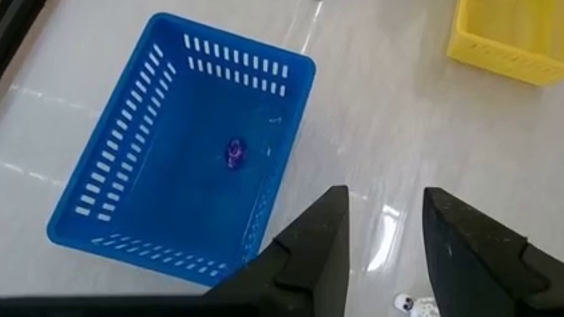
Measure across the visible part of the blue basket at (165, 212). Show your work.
Actual size ≈ 11.4 cm
Edges: (98, 123), (279, 181)
Size in the image = √((279 - 98)² + (181 - 123)²) = 190 px
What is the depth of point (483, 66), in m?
0.364
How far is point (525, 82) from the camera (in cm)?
37.1
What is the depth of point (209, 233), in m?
0.298
